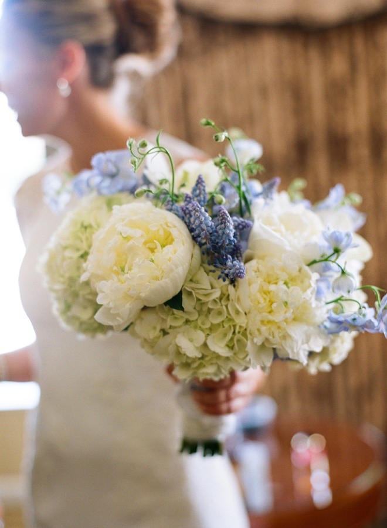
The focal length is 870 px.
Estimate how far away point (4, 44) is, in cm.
129.3
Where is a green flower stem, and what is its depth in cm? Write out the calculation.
Location: (235, 170)
Endpoints: (211, 121), (250, 215)
Size in the image = sqrt((250 - 211)**2 + (215 - 121)**2) = 102 px
True size ~ 10.7 cm
Depth = focal length * true size / size in the image = 870 * 10.7 / 102 = 91.3 cm
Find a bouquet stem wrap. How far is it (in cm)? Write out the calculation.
Location: (202, 426)
Endpoints: (177, 389), (221, 453)
Size in the image = sqrt((221 - 177)**2 + (453 - 389)**2) = 78 px
True size ~ 9.5 cm
Depth = focal length * true size / size in the image = 870 * 9.5 / 78 = 106.0 cm
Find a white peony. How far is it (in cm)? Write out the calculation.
Location: (138, 262)
Endpoints: (104, 324), (166, 211)
Size in the image = sqrt((166 - 104)**2 + (324 - 211)**2) = 129 px
True size ~ 12.6 cm
Depth = focal length * true size / size in the image = 870 * 12.6 / 129 = 85.0 cm
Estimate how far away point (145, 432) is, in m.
1.289
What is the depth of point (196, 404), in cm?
105.1
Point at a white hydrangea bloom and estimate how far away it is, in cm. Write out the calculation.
Location: (74, 261)
Endpoints: (67, 327), (87, 197)
Size in the image = sqrt((87 - 67)**2 + (327 - 197)**2) = 132 px
True size ~ 14.6 cm
Depth = focal length * true size / size in the image = 870 * 14.6 / 132 = 96.2 cm
